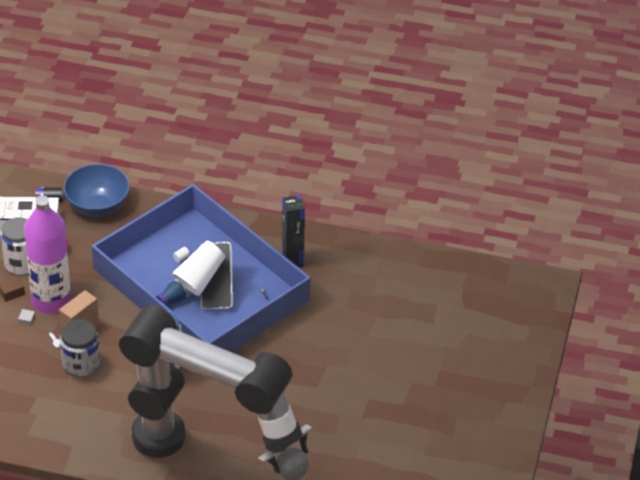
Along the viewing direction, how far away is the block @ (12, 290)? About 523 cm
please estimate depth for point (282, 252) About 534 cm
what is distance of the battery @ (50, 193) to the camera About 545 cm
